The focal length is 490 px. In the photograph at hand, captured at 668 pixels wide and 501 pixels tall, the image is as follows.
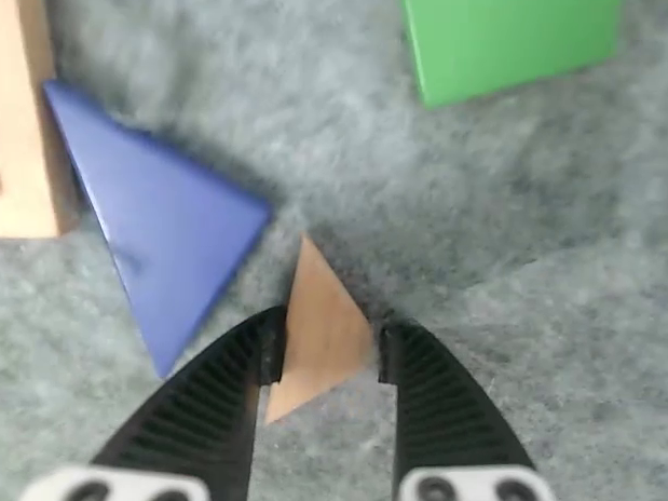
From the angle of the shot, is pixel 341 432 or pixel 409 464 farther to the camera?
pixel 341 432

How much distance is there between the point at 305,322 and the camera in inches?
4.36

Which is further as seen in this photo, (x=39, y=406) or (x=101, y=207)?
(x=39, y=406)

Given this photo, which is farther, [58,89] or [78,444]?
[78,444]

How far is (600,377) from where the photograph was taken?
4.93 inches

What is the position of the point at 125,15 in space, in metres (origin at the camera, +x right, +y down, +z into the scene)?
(-0.040, -0.045, 0.092)

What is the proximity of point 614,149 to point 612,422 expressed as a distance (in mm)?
74

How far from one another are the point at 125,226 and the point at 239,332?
3.3cm

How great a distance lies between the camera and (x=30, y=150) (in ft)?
0.31

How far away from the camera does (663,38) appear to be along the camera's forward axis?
0.09 meters

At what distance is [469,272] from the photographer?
0.372 ft

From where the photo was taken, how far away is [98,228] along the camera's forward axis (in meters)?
0.11

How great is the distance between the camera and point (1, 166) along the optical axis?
0.310ft

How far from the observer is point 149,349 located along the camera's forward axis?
0.370 feet

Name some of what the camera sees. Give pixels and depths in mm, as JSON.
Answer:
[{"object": "dark blue triangle", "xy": [163, 241], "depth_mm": 103}, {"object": "small tan wooden triangle", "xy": [318, 312], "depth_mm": 110}]

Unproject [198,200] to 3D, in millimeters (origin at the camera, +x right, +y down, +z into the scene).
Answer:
(-28, -10, 100)

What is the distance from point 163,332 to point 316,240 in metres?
0.04

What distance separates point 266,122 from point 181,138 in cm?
1.8
